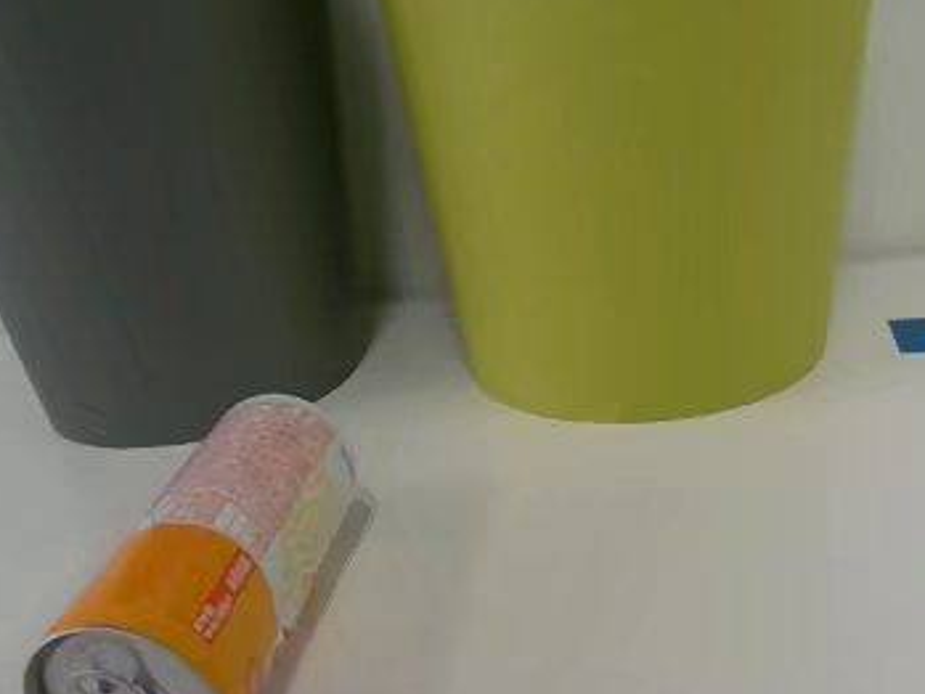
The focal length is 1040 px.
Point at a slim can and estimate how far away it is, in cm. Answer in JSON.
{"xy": [205, 586], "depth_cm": 26.1}
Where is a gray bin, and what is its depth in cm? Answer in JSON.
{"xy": [128, 144], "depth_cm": 38.2}
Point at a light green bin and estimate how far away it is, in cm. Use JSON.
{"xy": [629, 41], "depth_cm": 32.8}
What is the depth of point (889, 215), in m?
0.520
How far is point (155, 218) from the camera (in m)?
0.399
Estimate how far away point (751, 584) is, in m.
0.305
